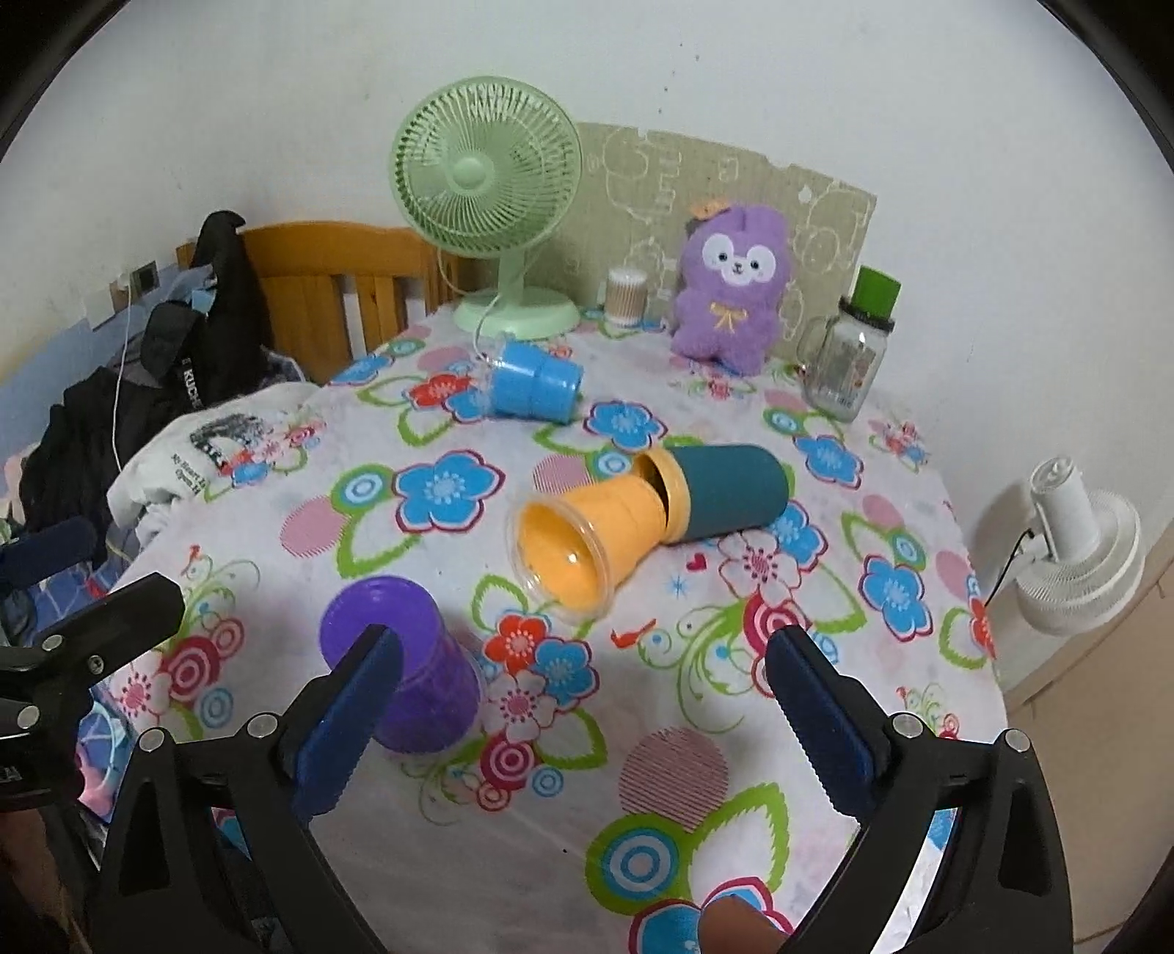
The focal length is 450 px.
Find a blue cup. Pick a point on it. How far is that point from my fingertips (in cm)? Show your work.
Where the fingertips would meet: at (587, 626), depth ≈ 12.9 cm
Blue cup: at (532, 382), depth ≈ 36.8 cm
Forward = object depth − fingertip depth = 36.8 − 12.9 = 23.9 cm
Right of the fingertips ≈ -4.4 cm
Down from the fingertips ≈ -13.6 cm
Straight-line distance = √(forward² + right² + down²) = √(23.9² + (-4.4)² + (-13.6)²) = 27.8 cm
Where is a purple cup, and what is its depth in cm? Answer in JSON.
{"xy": [434, 707], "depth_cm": 17.1}
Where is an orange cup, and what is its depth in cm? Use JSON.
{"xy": [572, 568], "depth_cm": 28.2}
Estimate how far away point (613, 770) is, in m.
0.201
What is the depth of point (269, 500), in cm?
30.3
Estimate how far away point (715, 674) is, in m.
0.245
